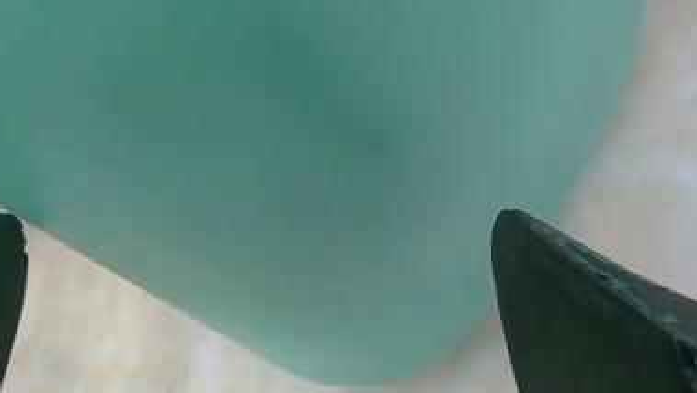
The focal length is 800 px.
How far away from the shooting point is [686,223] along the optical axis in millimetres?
264

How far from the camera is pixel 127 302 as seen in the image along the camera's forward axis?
0.317 m

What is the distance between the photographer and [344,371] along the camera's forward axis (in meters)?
0.258

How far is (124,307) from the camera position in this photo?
0.316 metres

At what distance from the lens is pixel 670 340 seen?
0.301 feet

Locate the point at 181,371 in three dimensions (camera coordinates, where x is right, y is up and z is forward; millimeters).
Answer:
(-63, -65, 299)

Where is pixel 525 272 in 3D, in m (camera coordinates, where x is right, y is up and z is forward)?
(0.029, -0.012, 0.138)

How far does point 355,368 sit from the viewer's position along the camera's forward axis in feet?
0.839

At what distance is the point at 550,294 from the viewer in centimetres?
12.5

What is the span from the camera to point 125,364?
0.307 metres

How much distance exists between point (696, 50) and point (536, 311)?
7.40 inches

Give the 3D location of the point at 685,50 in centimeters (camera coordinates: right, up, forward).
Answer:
(11.7, 5.2, 28.3)

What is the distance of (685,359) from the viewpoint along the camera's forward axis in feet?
0.291
